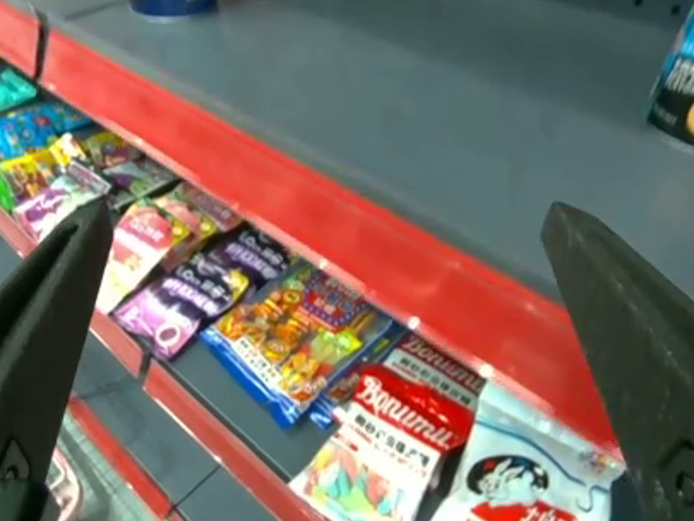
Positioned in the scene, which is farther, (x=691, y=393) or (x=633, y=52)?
(x=633, y=52)

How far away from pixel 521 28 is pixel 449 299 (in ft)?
0.854

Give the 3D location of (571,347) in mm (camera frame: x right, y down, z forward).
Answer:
(83, 32, 223)

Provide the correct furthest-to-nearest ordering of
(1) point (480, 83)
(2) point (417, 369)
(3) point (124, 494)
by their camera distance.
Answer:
(3) point (124, 494) > (2) point (417, 369) > (1) point (480, 83)

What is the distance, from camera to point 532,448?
0.578 meters

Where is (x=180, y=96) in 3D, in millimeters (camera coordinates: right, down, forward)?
(-96, -95, 319)

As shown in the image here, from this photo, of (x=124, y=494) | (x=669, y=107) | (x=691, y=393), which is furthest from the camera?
(x=124, y=494)

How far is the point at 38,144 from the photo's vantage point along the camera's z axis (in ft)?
3.073

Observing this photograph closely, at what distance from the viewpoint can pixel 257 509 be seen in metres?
0.945

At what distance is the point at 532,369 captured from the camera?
23.2 centimetres

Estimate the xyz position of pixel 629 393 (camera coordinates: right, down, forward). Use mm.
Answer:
(47, 22, 102)

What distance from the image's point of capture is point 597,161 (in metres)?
0.294

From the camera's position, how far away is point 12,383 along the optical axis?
0.255 feet

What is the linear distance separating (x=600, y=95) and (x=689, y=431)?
1.000 ft

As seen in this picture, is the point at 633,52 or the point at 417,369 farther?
the point at 417,369

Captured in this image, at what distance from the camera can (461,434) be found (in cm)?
59.3

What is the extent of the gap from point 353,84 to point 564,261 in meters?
0.237

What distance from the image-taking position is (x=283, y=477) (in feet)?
1.951

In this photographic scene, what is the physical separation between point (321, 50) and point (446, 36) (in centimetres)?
9.1

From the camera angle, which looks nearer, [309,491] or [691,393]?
[691,393]

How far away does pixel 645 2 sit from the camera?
42.2 centimetres

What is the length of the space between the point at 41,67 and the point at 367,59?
0.802 feet

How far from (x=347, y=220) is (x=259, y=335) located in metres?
0.433
